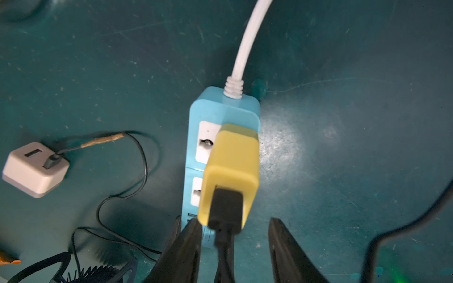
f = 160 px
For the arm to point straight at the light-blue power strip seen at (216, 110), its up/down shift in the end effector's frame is 5.7cm up.
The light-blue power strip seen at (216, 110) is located 6.9cm from the end effector's fingertips.
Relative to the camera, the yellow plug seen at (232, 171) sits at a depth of 7.8cm.
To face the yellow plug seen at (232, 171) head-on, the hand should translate 0.1cm to the right and 3.9cm up.
